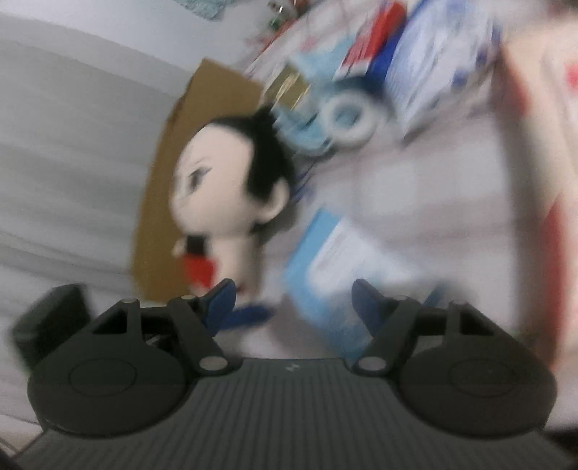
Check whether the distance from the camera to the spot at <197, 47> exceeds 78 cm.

yes

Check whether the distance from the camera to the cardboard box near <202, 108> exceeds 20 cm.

yes

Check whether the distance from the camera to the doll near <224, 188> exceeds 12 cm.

yes

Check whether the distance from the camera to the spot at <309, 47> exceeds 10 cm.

yes

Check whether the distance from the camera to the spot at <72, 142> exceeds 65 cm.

yes

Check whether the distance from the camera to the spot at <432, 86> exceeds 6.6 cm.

yes

